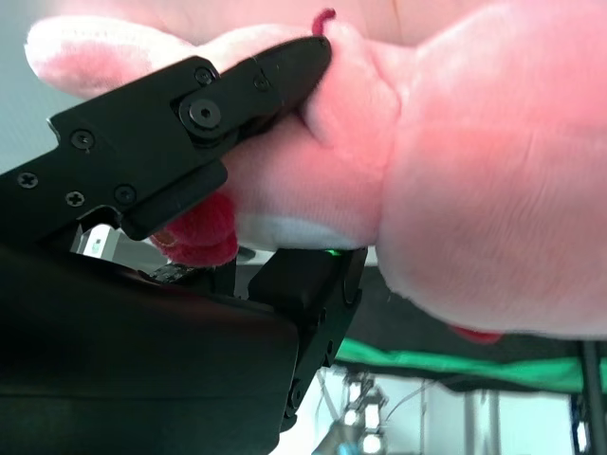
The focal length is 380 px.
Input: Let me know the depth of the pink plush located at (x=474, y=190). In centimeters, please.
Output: I'd say 8.6 cm.
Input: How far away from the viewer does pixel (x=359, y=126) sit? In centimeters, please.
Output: Pixel (x=359, y=126) sits about 9.5 cm away.
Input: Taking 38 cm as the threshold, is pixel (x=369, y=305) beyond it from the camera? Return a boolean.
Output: True
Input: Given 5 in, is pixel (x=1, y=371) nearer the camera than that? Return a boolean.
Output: True
